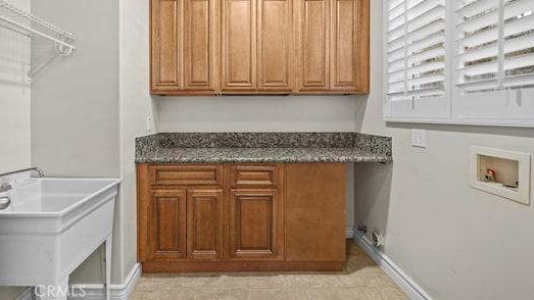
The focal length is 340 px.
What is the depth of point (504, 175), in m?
1.51
